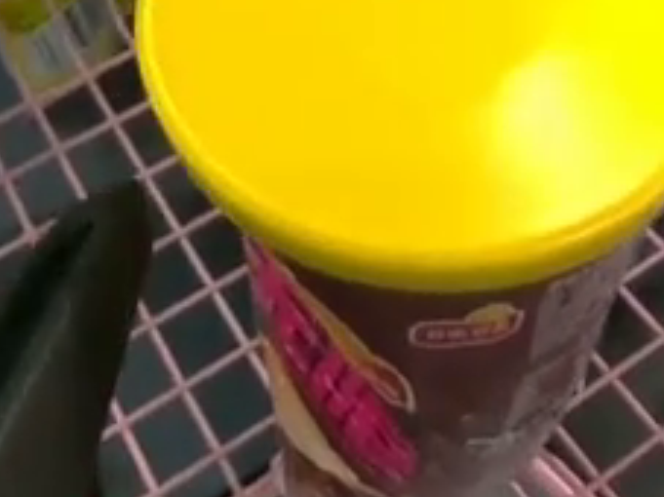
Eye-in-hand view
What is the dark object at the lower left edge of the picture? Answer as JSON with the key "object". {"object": "gripper finger"}
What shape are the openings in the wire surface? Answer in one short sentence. The openings are four-sided, like squares.
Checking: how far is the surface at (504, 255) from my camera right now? 11 cm.
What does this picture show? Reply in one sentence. A dark maroon canister with a yellow lid stands on a pinkish wire grid, with a dark gripper finger at the left.
